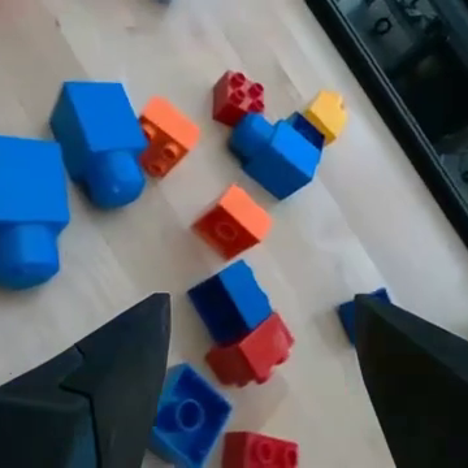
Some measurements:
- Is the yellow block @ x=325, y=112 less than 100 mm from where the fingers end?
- no
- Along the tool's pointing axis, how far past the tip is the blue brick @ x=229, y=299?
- 85 mm
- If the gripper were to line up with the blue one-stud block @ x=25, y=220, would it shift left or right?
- left
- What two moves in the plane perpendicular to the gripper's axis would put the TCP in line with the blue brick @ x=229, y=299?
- 7 mm left, 45 mm down
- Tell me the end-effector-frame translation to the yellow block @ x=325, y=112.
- 68 mm right, 31 mm up, 239 mm forward
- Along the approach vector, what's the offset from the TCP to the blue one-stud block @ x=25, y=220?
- 58 mm
